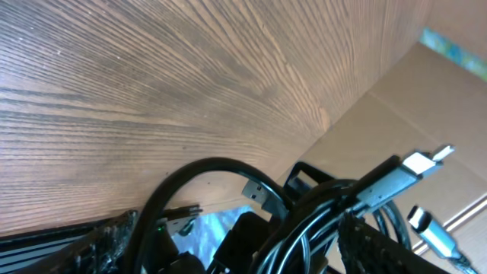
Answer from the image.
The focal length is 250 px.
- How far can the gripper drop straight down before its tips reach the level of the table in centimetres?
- I'd estimate 18.4 cm.
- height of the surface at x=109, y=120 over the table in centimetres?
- Its height is 0.0 cm.
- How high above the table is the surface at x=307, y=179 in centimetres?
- Its height is 17.2 cm.
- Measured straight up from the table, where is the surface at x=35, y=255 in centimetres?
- Its height is 1.9 cm.
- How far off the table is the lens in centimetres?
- The camera is at 20.1 cm.
